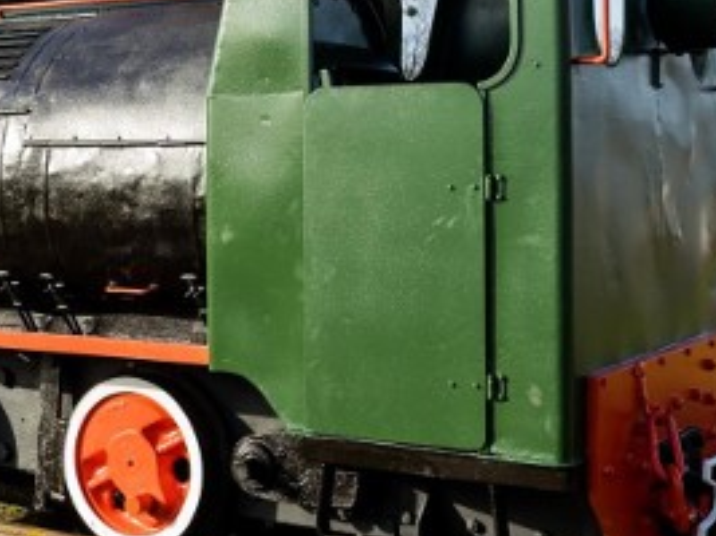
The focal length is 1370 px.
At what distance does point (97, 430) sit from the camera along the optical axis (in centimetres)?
597

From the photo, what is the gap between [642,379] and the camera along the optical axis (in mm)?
5085

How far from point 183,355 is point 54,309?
0.89 meters

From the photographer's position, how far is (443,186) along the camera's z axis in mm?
4764

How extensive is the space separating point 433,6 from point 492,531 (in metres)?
2.17

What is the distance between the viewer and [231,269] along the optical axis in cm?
527

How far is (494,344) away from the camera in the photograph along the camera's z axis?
4.76 meters

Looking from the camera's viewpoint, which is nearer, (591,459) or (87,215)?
(591,459)

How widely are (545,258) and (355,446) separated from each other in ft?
3.34

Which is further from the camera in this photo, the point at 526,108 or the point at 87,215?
the point at 87,215

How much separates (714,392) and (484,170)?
1.83 meters

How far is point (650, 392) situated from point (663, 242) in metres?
0.64

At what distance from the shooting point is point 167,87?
220 inches

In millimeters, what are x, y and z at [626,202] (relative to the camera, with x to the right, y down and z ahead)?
(961, -243, 5134)

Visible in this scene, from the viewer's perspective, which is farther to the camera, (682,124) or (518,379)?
(682,124)

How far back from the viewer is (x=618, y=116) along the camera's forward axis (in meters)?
5.03

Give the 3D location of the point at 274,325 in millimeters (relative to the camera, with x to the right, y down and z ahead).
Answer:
(-316, 218, 5213)

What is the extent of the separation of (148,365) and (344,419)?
1.16 meters

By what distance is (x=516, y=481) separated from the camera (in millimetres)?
4786

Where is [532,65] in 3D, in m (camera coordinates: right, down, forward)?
(0.57, -0.67, 4.61)

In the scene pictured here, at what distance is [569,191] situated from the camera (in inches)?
181
